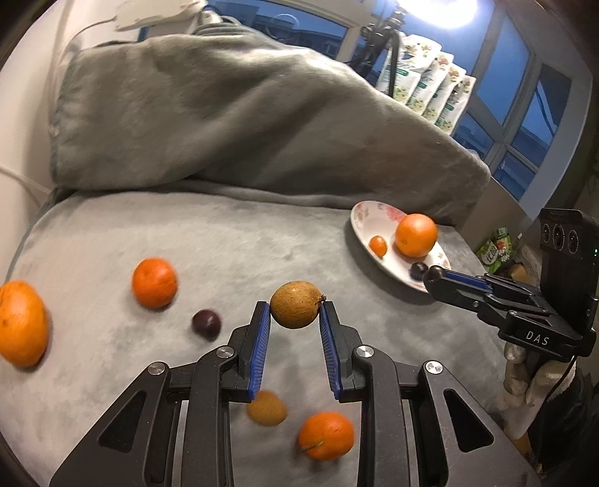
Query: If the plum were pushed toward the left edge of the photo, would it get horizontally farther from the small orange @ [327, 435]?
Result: yes
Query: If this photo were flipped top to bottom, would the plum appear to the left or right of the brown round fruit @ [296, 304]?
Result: left
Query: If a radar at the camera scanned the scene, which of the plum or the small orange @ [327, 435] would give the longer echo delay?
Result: the plum
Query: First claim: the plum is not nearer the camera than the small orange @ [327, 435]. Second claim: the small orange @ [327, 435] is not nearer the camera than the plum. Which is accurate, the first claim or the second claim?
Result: the first claim
